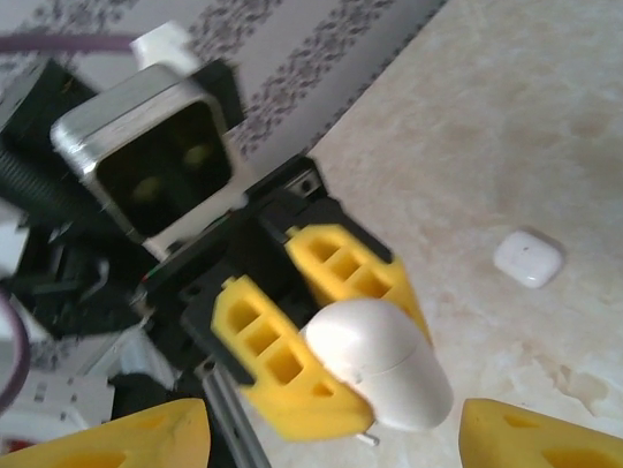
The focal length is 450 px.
In camera coordinates, the held case at pixel [380, 362] has a depth of twelve centimetres.
Of the spot at [617, 70] and the spot at [190, 341], the one farther from the camera is the spot at [617, 70].
The spot at [356, 227] is more remote from the camera than the spot at [602, 457] by ten centimetres.
As the crow flies, the held case at pixel [380, 362] to the spot at [356, 227] is six centimetres.
